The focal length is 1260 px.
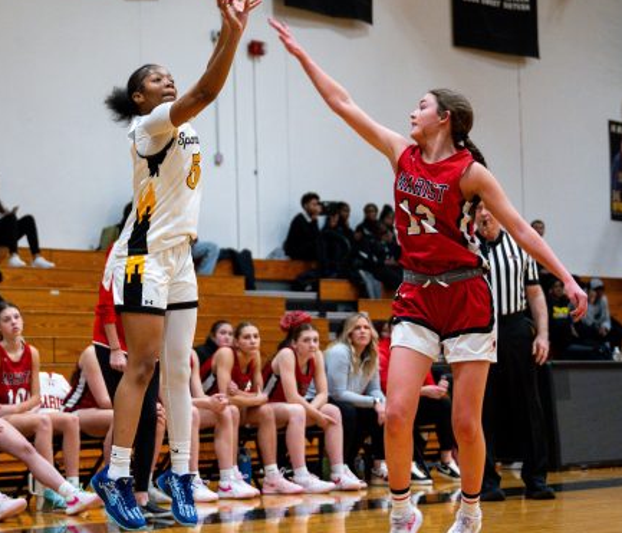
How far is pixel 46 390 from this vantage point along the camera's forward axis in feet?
27.1

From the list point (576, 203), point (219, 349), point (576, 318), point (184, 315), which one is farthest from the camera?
point (576, 203)

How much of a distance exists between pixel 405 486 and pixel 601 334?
1123 cm

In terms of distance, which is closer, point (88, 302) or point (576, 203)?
point (88, 302)

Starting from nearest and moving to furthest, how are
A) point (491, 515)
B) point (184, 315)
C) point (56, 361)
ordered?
point (184, 315) < point (491, 515) < point (56, 361)

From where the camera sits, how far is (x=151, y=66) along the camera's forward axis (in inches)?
208

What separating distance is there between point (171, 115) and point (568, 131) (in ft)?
47.8

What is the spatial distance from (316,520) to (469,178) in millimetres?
2346

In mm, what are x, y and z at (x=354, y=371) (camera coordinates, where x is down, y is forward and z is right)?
(769, 9198, 316)

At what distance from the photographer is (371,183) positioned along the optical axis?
16484 mm

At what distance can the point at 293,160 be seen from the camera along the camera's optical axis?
1567 centimetres

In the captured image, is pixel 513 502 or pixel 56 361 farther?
pixel 56 361

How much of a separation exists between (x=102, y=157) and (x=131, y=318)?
9381 millimetres

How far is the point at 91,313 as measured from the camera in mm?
11326

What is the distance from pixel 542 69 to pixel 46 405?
11919 mm

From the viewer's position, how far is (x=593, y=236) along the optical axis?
61.8ft

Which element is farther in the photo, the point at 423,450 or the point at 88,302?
the point at 88,302

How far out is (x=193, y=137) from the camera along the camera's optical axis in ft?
16.9

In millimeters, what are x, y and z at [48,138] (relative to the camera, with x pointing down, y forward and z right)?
(-1386, 13637, -2849)

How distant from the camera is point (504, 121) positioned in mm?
17833

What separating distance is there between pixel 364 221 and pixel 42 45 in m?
4.40

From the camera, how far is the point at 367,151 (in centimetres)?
1646

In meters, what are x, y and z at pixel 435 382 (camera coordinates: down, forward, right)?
(0.93, 10.07, 1.00)
